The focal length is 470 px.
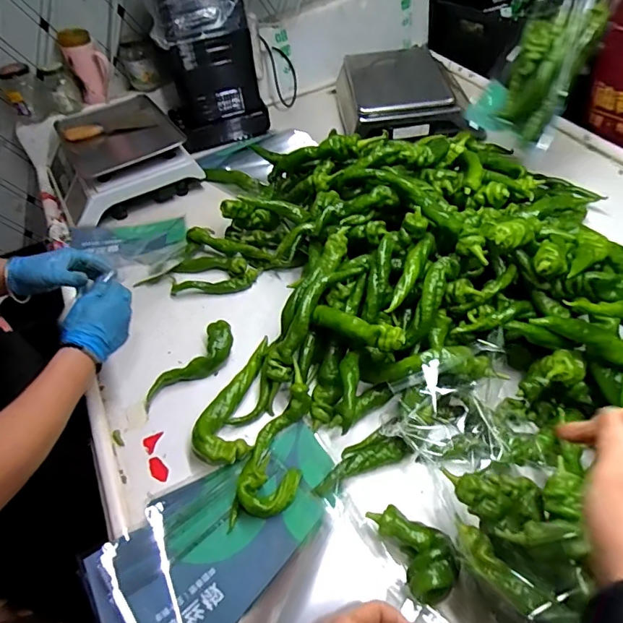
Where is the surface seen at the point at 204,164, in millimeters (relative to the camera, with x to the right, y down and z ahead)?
(-255, -352, 1127)

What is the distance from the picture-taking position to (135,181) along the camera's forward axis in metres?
1.02

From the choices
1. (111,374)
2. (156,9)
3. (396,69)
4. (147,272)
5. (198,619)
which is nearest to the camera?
(198,619)

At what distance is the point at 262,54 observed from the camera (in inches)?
48.62

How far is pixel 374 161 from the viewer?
824mm

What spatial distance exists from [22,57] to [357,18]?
34.10 inches

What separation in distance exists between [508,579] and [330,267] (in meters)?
0.44

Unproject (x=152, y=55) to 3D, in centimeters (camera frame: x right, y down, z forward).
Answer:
(-39.4, -63.6, 116.8)

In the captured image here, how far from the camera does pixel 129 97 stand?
1.21m

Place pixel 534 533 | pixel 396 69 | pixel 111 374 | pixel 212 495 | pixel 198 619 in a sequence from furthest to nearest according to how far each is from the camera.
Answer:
pixel 396 69, pixel 111 374, pixel 212 495, pixel 198 619, pixel 534 533

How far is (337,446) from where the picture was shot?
66.5 centimetres

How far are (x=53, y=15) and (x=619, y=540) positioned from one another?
4.577 ft

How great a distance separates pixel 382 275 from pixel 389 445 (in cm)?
23.2

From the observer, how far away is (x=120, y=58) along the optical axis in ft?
3.86

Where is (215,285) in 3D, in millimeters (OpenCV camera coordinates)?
(-178, -49, 869)

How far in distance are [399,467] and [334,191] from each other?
466 millimetres

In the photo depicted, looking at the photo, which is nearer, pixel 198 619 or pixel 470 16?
pixel 198 619

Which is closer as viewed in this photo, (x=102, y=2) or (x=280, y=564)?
(x=280, y=564)

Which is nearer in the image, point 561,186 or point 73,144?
point 561,186

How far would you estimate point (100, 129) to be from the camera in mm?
1149

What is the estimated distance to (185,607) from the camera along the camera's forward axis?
540 millimetres

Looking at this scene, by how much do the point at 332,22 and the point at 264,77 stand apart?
245 mm

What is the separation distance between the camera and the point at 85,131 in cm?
110.3
